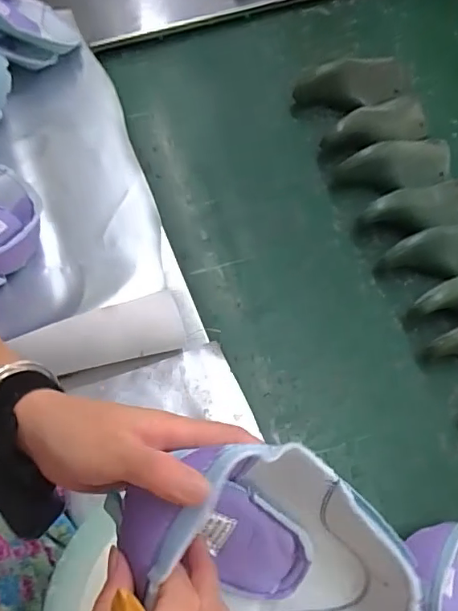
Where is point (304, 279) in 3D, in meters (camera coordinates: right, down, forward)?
(0.110, -0.031, 0.779)

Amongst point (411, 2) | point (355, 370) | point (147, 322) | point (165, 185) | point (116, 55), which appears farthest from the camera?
point (411, 2)

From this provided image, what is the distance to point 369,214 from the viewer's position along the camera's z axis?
0.792 meters

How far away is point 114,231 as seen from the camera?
2.516 ft

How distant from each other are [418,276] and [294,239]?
187 millimetres

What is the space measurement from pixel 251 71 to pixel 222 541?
2.787 ft

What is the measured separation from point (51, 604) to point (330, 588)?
279 mm

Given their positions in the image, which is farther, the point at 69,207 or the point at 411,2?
the point at 411,2

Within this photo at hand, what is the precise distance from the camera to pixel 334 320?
749 millimetres

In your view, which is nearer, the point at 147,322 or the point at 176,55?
the point at 147,322

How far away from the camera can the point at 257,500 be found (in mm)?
275

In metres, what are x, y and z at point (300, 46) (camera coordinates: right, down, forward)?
(0.120, -0.439, 1.006)

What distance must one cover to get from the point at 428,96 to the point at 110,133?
53.1cm

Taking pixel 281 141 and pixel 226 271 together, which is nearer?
pixel 226 271

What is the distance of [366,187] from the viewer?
84.0 centimetres

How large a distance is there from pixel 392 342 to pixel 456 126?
428 mm

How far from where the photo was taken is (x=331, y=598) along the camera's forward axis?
0.289 m

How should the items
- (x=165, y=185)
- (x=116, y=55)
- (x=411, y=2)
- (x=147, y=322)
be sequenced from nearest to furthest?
(x=147, y=322), (x=165, y=185), (x=116, y=55), (x=411, y=2)

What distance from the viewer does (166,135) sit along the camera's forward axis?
884 mm

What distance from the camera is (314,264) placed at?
795 millimetres

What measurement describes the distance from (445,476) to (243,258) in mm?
413

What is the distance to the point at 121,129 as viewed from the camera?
86.2cm

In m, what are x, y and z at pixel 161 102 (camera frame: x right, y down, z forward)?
(-0.115, -0.321, 0.912)
